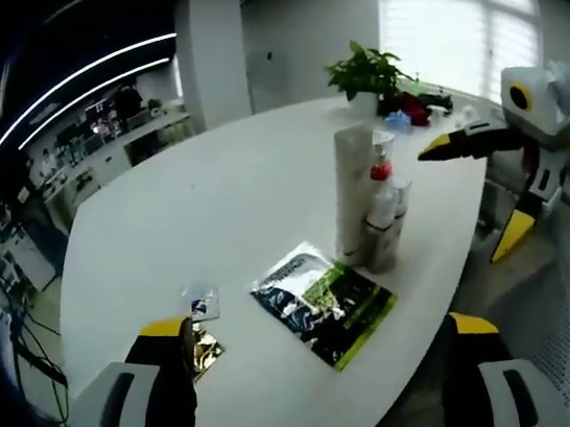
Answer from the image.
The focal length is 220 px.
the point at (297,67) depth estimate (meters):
2.414
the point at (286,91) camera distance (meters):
2.721
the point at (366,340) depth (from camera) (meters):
0.200
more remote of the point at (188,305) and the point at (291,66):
point at (291,66)
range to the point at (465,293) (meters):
0.210
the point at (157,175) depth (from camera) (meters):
0.675
